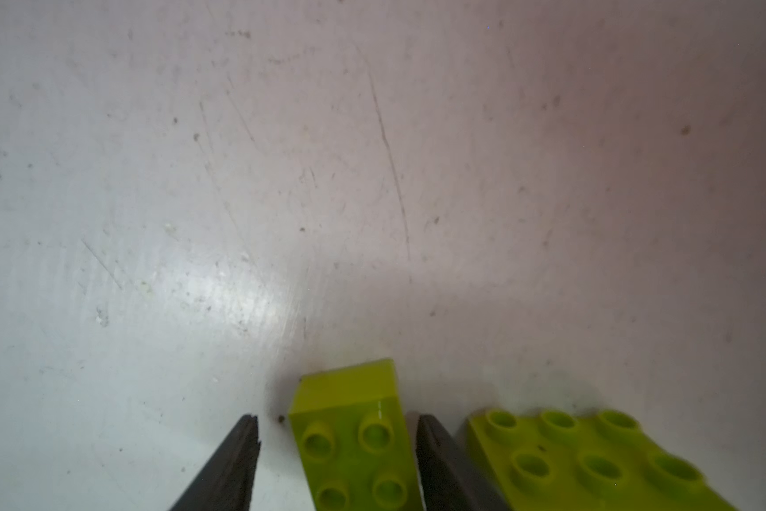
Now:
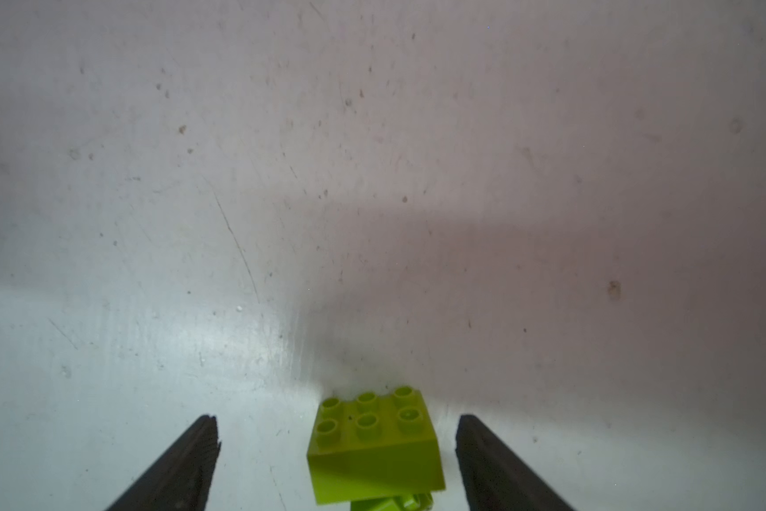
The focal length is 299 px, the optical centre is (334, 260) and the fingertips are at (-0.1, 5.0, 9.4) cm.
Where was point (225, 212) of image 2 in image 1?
[382, 111]
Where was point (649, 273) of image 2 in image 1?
out of view
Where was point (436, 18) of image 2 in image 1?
out of view
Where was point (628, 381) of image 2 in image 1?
out of view
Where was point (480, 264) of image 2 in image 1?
out of view
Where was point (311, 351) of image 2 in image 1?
[474, 340]
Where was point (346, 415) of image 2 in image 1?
[533, 442]
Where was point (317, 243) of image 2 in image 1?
[522, 182]
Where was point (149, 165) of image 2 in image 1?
[268, 13]
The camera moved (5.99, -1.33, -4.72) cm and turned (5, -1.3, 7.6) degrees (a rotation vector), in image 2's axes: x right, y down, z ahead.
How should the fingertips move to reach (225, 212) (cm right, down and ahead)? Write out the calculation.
Match in image 1: (382, 111)
Lens distortion: small
With the camera's turn undone = (382, 111) rotated by (-5, 1.3, -7.6) degrees = (369, 137)
Disparity in x = 369 − 225 = 144 px
Pixels from centre = 369 − 334 = 35 px
Depth = (focal length × move right − pixels from centre × move ahead) / disparity = (299 × 5.99 − 35 × (-4.72)) / 144 = (1791.01 − (-165.2)) / 144 = 1956.21 / 144 = 13.6 cm
Right of the camera = (x − centre x) × depth / focal length = (225 − 334) × 13.6 / 299 = -5.0 cm
Down from the camera = (y − centre y) × depth / focal length = (212 − 260) × 13.6 / 299 = -2.2 cm
Offset = (right, down, depth) − fingertips = (-5.0, -2.2, 13.6) − (-0.1, 5.0, 9.4) = (-4.9, -7.2, 4.2) cm
Between the fingers? no
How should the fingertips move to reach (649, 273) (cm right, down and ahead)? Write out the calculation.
Match in image 1: out of view, so can't triangulate
Estimated depth ≈ 12.0 cm
Right of the camera = (x − centre x) × depth / focal length = (649 − 334) × 12.0 / 299 = 12.6 cm
Down from the camera = (y − centre y) × depth / focal length = (273 − 260) × 12.0 / 299 = 0.5 cm
Offset = (right, down, depth) − fingertips = (12.6, 0.5, 12.0) − (-0.1, 5.0, 9.4) = (12.7, -4.5, 2.6) cm
Between the fingers? no
